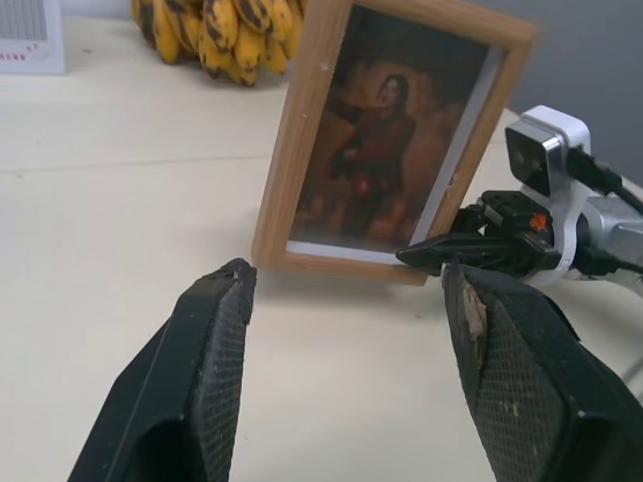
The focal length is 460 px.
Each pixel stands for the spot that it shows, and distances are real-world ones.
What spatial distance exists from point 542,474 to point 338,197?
0.22 m

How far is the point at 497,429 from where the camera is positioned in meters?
0.08

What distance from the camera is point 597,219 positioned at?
0.32 meters

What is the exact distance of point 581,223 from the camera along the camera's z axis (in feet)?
1.04

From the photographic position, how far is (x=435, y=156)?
274 mm

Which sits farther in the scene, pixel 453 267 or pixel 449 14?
pixel 449 14

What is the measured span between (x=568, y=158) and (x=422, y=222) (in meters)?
0.10

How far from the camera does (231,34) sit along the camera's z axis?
507 millimetres

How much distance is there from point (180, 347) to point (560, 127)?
0.924 feet

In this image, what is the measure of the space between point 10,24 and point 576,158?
518mm

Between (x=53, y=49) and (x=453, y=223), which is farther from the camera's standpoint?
(x=53, y=49)

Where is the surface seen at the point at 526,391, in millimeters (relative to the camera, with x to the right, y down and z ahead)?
(30, 22, 68)

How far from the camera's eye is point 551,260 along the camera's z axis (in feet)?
0.94

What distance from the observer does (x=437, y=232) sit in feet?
0.97

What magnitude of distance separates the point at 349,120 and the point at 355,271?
0.10 m

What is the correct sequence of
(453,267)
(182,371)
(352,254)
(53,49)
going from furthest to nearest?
(53,49) > (352,254) > (453,267) > (182,371)

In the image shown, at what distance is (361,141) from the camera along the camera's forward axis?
0.26m

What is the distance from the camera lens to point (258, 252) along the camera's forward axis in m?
0.28

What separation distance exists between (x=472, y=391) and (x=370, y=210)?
20.4 cm

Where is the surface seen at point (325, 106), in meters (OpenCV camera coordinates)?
(0.002, -0.071, 0.240)

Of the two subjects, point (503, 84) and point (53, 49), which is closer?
point (503, 84)

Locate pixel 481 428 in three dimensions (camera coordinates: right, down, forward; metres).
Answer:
(0.030, 0.035, 0.086)

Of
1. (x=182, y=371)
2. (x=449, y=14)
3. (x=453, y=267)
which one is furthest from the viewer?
(x=449, y=14)
